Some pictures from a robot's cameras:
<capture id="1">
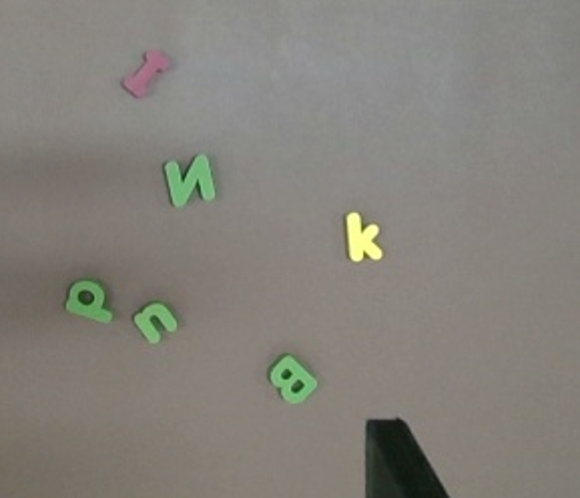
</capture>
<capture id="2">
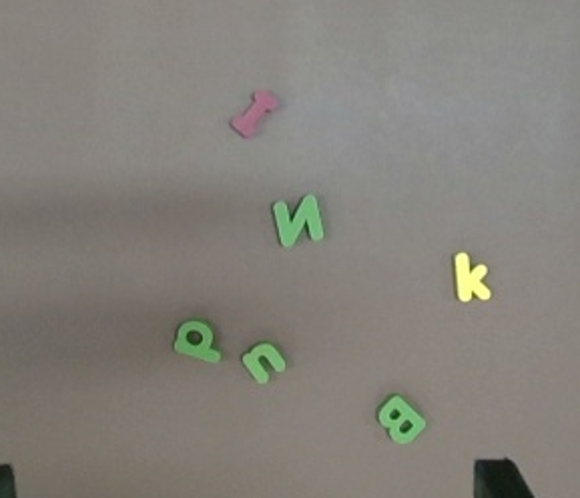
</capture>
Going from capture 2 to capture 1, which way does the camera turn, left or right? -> right
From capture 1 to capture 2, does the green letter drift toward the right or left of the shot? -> right
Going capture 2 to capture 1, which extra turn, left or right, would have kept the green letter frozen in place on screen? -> left
